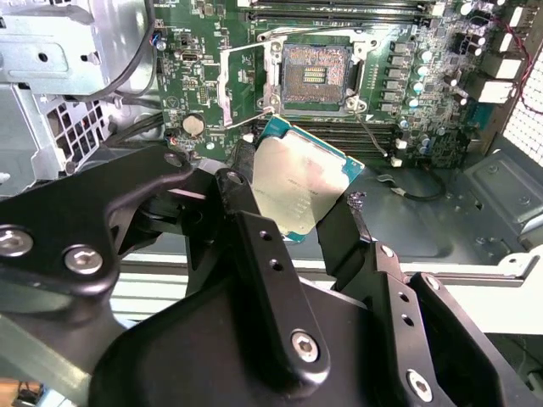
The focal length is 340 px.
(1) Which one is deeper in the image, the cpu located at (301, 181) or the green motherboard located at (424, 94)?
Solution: I'd go with the green motherboard.
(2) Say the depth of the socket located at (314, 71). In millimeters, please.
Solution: The depth is 295 millimeters.
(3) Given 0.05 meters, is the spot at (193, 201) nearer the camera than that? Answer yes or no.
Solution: no
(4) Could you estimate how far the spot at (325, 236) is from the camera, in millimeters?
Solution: Depth: 144 millimeters.
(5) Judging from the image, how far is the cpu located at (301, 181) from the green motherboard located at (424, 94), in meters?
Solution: The distance is about 0.227 meters.
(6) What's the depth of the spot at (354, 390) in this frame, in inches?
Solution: The spot at (354, 390) sits about 2.6 inches away.
